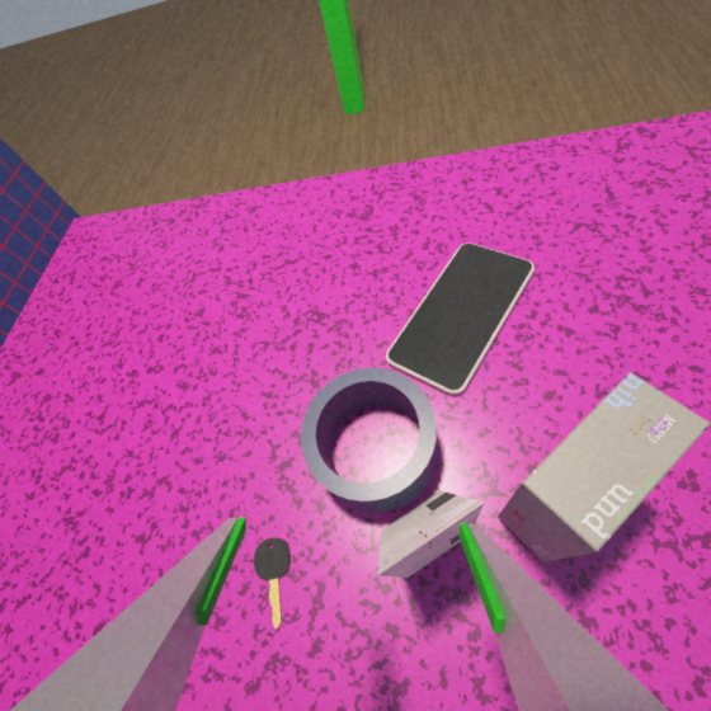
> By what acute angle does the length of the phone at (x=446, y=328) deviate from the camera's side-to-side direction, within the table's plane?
about 55°
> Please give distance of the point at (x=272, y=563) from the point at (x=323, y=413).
about 11.7 cm
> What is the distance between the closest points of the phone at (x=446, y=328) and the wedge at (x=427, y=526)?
about 7.8 cm
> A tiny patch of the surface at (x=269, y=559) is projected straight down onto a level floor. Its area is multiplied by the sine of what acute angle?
about 90°
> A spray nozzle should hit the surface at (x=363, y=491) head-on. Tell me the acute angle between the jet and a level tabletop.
about 90°
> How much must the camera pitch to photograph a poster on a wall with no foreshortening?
about 58°
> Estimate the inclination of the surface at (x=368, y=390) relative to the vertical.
about 0°
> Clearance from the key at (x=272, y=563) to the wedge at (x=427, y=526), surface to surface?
about 7.2 cm
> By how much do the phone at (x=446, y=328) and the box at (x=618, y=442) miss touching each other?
about 8.2 cm
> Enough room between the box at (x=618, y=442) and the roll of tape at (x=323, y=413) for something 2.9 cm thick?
yep
